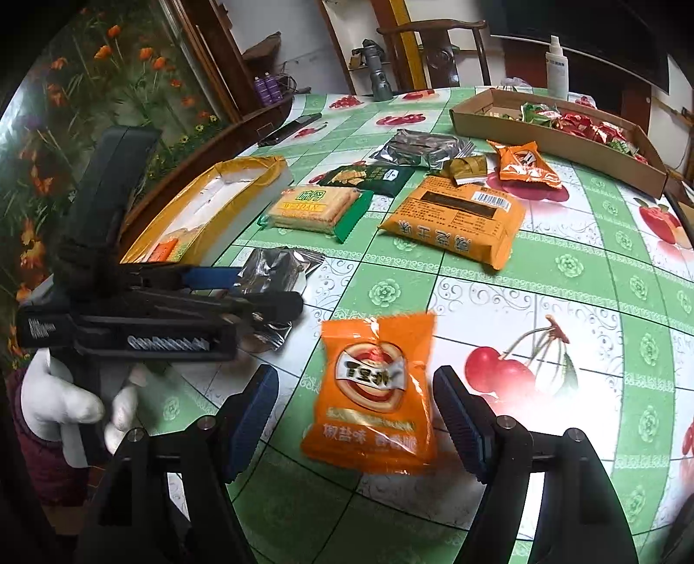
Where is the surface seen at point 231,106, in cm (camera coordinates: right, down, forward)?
(-69.2, -109.1, 110.2)

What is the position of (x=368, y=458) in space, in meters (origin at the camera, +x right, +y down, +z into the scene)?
(0.006, 0.073, 0.107)

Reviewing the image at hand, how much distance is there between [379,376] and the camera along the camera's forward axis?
0.126 meters

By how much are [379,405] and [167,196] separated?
1277 mm

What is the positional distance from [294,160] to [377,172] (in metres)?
0.189

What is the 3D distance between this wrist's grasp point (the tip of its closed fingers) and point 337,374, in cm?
0.9

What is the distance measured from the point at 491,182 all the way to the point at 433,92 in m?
0.455

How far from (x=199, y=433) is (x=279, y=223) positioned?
0.222 m

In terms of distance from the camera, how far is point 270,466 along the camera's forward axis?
0.411ft

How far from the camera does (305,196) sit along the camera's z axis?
9.65 inches

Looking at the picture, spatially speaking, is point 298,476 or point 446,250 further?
point 446,250

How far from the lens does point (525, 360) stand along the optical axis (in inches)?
4.76

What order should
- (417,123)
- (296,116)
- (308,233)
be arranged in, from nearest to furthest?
(308,233) → (417,123) → (296,116)

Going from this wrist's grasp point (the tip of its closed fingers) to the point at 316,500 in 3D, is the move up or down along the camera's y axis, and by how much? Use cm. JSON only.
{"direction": "down", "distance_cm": 6.8}

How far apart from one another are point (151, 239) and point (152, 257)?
6.5 centimetres

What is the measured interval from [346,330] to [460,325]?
66 millimetres

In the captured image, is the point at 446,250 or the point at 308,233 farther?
the point at 308,233

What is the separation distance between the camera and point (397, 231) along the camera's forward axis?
0.196m

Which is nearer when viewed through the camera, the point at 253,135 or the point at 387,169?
the point at 387,169

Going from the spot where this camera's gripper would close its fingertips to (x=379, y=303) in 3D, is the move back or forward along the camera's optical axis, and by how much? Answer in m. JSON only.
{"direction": "forward", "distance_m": 0.042}

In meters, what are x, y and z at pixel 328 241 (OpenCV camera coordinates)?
(-0.022, -0.048, 0.223)

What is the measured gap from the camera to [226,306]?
0.114 meters

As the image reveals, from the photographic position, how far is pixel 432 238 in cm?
17.9

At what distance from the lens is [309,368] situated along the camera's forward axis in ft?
0.518

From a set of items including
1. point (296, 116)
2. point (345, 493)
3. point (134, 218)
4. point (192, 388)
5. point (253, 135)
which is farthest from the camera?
point (253, 135)

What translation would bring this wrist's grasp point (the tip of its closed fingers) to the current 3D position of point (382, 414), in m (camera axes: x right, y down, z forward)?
(0.012, 0.017, -0.015)

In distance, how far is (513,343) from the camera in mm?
129
